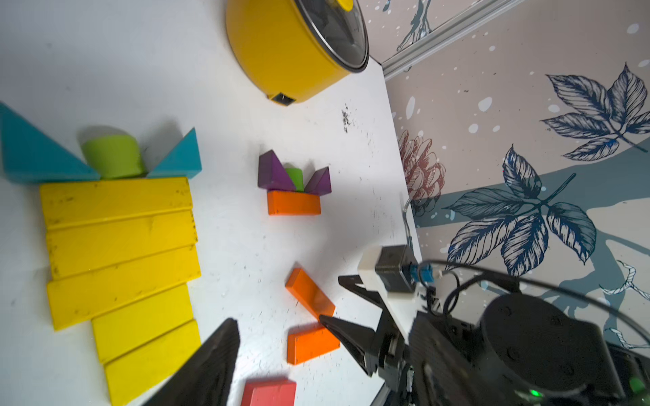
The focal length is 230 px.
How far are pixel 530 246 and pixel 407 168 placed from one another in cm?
36.8

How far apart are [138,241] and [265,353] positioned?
17.5 centimetres

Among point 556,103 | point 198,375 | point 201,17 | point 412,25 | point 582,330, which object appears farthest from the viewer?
point 412,25

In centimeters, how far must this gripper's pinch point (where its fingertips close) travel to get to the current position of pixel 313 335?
23.7

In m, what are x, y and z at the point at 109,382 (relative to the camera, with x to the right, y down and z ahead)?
(-0.146, 0.118, 0.155)

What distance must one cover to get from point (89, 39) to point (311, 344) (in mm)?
369

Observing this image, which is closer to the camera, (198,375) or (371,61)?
(198,375)

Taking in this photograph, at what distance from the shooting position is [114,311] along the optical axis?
163mm

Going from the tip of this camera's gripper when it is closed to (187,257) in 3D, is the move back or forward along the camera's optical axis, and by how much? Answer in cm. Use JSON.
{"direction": "forward", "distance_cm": 10.9}

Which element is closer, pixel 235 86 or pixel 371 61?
pixel 235 86

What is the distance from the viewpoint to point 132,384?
16.3 cm

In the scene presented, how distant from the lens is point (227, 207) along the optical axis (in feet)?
0.843

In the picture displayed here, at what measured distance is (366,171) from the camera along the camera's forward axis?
0.525 meters

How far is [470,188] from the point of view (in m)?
0.643

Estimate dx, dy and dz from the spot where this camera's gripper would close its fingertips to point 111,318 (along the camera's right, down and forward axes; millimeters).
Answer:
(-151, 29, 66)

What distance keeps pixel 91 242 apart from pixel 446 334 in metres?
0.309

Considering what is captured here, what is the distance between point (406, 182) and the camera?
0.698m

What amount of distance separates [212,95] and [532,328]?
357 millimetres

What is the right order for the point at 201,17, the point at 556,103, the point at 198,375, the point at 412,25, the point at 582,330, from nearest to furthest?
the point at 198,375 → the point at 582,330 → the point at 201,17 → the point at 556,103 → the point at 412,25

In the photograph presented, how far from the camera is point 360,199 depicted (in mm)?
479

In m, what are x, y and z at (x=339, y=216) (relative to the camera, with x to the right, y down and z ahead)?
(0.028, 0.029, 0.411)

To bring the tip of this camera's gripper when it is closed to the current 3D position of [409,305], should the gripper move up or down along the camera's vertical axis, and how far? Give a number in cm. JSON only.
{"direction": "down", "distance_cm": 4.3}

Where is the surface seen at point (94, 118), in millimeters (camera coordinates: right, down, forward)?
(-187, -61, 185)

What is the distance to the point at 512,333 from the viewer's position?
0.160 meters

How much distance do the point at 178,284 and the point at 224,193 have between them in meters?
0.098

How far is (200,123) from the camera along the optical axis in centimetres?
25.2

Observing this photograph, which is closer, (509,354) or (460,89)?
(509,354)
